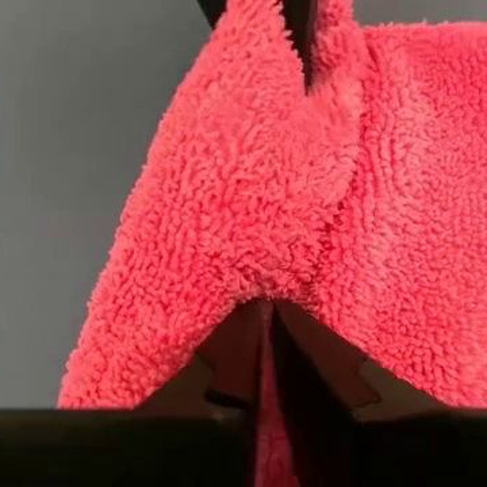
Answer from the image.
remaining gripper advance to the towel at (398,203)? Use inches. Still 0.8 in.
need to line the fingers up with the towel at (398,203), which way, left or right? Going by the photo, right.
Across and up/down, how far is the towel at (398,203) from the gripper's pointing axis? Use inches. Move 1.5 in right and 1.0 in up.
